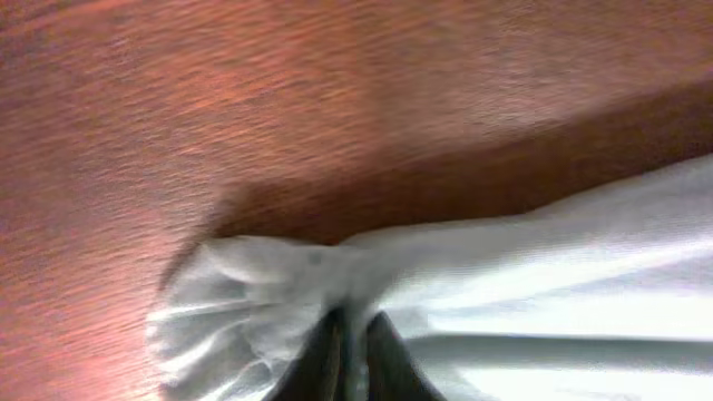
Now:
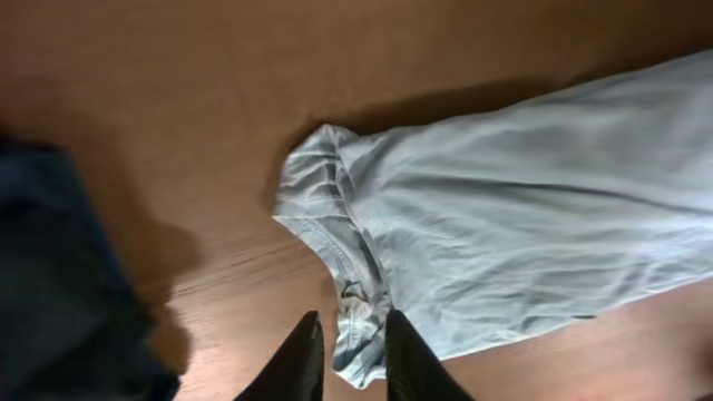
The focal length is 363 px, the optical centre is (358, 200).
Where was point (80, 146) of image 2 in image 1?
out of view
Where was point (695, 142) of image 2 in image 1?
out of view
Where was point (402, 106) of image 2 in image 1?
[507, 165]
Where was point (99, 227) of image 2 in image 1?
out of view
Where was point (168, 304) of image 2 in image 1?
out of view
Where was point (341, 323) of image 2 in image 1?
out of view
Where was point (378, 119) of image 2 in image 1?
[441, 200]
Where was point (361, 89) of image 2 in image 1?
[400, 130]
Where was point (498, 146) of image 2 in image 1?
out of view
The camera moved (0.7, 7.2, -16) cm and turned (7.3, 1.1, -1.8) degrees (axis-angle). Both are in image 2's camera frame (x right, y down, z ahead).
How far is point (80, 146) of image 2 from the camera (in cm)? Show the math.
In image 1: out of view, so can't triangulate
Depth by eye ≈ 24.8 cm
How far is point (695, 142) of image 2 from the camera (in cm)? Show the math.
In image 1: out of view, so can't triangulate
Depth by eye ≈ 28.9 cm
